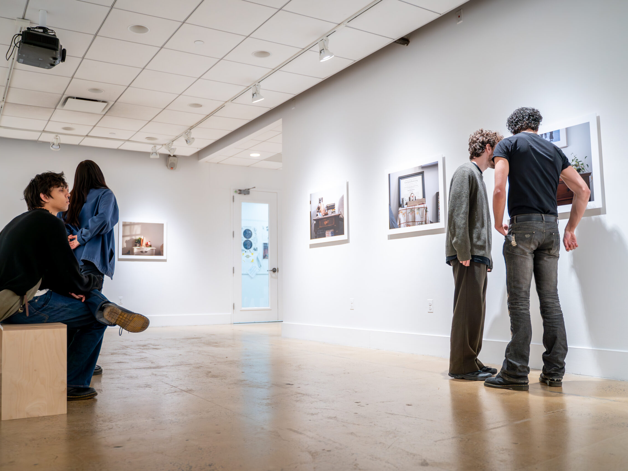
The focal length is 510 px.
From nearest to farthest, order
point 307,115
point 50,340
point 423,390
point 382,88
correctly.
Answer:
point 50,340
point 423,390
point 382,88
point 307,115

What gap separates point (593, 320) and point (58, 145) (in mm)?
7871

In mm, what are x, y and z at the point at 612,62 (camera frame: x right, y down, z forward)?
(1970, -1144, 3430)

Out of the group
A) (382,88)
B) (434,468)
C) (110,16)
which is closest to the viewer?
(434,468)

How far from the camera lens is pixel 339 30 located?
15.8 ft

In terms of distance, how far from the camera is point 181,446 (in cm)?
190

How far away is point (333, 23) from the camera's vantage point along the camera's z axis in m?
4.67

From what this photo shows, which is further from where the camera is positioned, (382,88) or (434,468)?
(382,88)

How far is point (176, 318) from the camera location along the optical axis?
9155 mm

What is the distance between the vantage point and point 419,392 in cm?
291

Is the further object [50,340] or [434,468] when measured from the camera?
[50,340]

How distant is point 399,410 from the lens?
97.4 inches

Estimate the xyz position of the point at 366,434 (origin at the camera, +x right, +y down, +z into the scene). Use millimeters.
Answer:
(210, 791, 2049)

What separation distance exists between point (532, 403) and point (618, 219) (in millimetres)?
1497

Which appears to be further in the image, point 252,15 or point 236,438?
point 252,15

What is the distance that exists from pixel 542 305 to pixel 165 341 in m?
4.42

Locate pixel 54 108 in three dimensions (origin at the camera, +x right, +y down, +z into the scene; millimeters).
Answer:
(-3453, -1690, 6771)

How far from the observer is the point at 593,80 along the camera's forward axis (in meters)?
3.52

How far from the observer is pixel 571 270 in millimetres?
3577

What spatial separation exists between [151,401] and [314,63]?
404 cm

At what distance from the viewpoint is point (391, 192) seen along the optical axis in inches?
202

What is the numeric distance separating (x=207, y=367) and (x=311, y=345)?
1.84m

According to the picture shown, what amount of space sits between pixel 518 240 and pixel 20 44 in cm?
428
